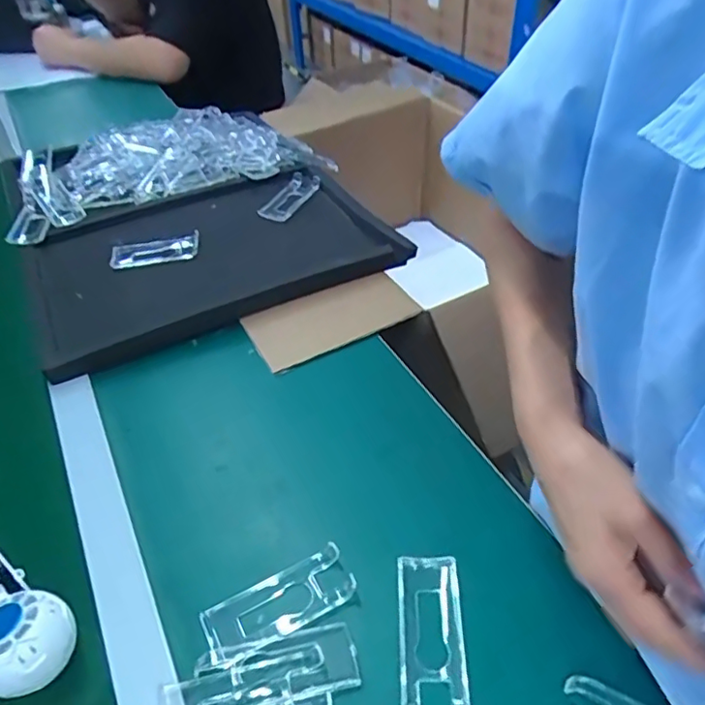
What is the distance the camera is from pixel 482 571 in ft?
1.44

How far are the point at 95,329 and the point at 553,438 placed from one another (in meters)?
0.59

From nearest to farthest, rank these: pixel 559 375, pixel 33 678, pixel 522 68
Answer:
pixel 522 68, pixel 559 375, pixel 33 678

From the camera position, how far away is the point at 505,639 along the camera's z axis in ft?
1.33

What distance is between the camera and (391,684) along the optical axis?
1.273 feet

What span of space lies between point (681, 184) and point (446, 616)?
33.2 centimetres

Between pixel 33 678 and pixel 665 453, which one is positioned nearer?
pixel 665 453

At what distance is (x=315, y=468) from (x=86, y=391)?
0.28m

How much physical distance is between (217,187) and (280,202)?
10.8 cm

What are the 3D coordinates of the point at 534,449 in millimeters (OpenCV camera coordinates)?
(102, 55, 323)

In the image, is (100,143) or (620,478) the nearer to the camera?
(620,478)

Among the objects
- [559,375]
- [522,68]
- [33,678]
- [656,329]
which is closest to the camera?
[656,329]

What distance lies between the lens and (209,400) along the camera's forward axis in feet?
1.93

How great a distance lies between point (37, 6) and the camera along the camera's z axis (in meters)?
1.53

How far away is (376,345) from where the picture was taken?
63.3cm

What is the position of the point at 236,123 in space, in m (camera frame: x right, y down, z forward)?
(-0.191, -0.378, 0.946)

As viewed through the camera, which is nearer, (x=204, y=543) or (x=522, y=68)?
(x=522, y=68)

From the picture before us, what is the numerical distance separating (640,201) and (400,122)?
938 mm

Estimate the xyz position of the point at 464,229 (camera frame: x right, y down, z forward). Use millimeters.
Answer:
(229, -252, 1172)

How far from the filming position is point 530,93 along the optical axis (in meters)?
0.28

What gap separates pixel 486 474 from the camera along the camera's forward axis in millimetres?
495

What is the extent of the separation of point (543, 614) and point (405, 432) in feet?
0.64

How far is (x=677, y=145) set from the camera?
0.18m
